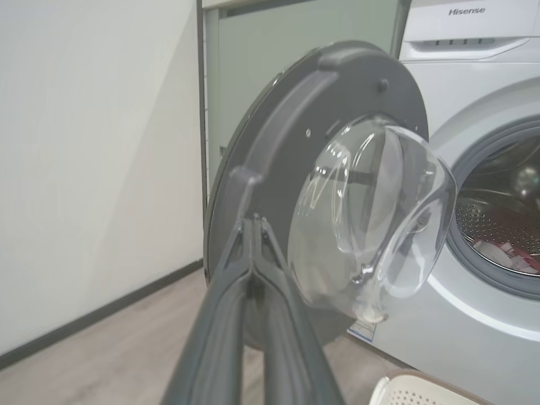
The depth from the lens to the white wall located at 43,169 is 63.3 cm.
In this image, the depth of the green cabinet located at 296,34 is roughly 64.1 cm.
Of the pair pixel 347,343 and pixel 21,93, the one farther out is pixel 347,343.
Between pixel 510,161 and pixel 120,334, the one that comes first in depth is pixel 510,161.
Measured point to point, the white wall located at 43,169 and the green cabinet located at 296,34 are 69.0 cm apart.
